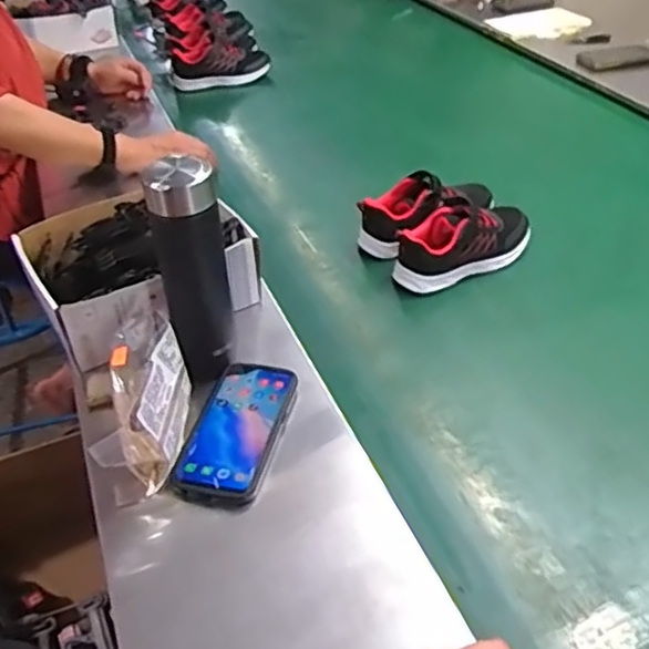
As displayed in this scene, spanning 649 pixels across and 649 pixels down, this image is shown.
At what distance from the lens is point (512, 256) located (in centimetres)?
88.7

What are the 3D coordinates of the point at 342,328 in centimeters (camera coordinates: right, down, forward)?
(2.1, 0.5, 81.3)

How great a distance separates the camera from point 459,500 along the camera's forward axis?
0.623 metres

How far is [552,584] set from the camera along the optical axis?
0.558m

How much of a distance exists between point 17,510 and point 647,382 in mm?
917

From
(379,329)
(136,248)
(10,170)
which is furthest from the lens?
(10,170)

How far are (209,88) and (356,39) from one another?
0.737 meters

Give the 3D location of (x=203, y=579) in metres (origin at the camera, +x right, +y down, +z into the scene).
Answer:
(-0.099, 0.208, 0.565)

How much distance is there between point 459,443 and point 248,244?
31.3cm

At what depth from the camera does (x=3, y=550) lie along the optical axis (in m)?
1.082

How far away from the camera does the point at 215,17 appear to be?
5.106ft

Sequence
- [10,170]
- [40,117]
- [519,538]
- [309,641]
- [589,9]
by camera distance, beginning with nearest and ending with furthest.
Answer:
[309,641] < [519,538] < [40,117] < [10,170] < [589,9]

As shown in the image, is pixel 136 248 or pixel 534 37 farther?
pixel 534 37

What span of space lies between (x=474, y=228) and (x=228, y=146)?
0.508m

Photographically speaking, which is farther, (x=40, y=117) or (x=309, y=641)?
(x=40, y=117)

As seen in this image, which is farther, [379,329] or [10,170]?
[10,170]

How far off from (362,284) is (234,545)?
1.308 feet

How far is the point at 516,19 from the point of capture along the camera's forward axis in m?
1.543

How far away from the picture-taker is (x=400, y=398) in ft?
2.394

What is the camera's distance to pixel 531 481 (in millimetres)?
637

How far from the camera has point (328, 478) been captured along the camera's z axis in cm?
64.2

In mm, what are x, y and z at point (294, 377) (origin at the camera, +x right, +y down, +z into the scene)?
(-31, 53, 701)

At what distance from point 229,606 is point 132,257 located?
37.2 cm
